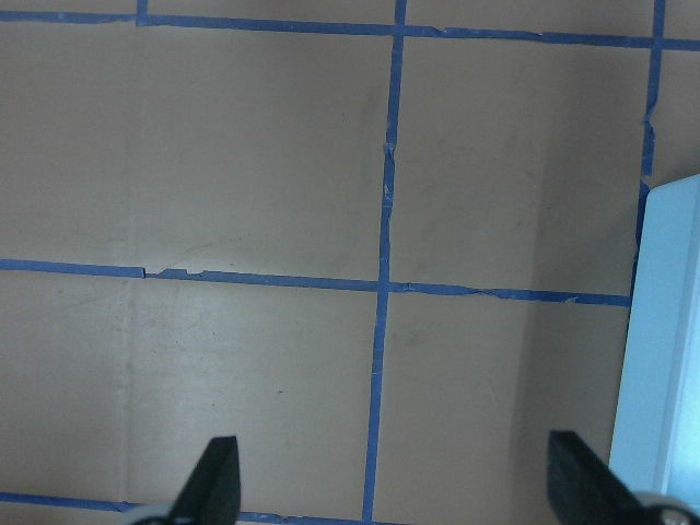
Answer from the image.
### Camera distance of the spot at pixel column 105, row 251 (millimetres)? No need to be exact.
495

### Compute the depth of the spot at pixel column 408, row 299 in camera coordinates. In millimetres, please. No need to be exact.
488

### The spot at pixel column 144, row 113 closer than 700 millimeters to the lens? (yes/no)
yes

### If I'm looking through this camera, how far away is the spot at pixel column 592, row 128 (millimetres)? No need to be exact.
471

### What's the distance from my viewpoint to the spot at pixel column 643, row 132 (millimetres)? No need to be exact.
469

